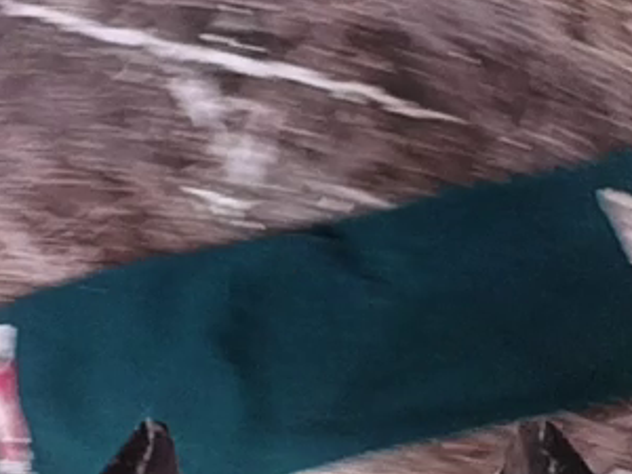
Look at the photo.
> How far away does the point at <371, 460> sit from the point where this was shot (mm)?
218 millimetres
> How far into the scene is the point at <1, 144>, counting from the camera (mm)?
253 millimetres
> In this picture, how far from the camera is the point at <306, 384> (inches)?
8.3 inches
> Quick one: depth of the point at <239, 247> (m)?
0.230 metres
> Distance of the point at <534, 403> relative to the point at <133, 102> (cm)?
16.8 centimetres
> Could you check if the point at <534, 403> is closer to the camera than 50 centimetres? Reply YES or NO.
YES
